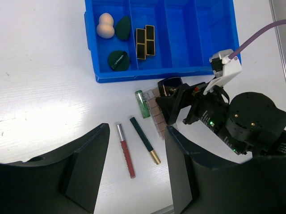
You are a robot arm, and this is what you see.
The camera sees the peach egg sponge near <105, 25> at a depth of 0.37m.
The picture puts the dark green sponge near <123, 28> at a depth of 0.40m.
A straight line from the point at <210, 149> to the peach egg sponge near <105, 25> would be 0.41m long.
